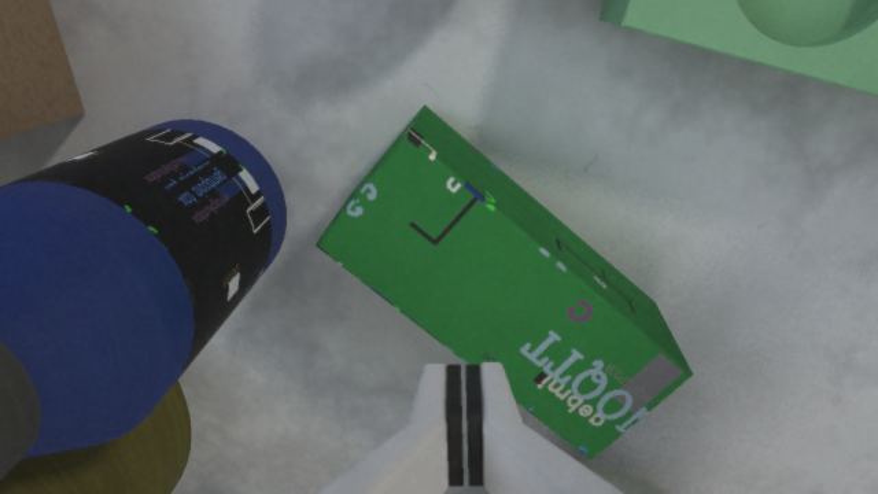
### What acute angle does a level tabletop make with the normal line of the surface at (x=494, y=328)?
about 90 degrees

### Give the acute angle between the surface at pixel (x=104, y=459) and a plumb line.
about 0 degrees

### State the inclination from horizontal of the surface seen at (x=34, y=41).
about 90 degrees

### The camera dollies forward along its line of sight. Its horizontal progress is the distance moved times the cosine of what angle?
about 69 degrees

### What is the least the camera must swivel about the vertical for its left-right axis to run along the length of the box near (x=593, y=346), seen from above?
about 40 degrees

